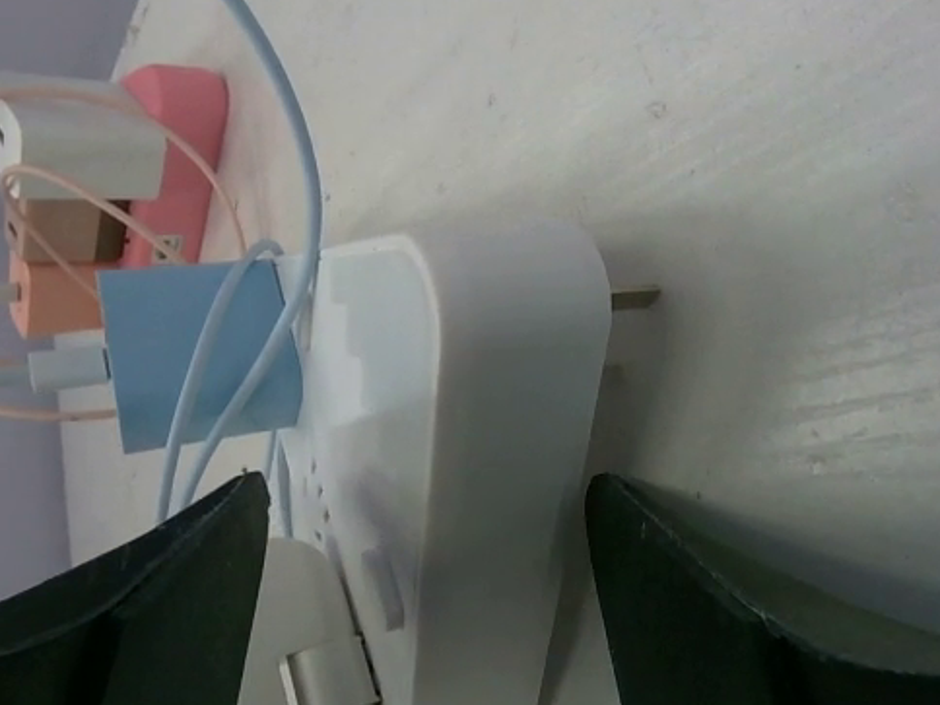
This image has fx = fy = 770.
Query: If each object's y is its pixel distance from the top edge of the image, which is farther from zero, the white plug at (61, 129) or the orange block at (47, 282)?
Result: the orange block
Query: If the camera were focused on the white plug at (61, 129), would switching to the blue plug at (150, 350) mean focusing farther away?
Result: no
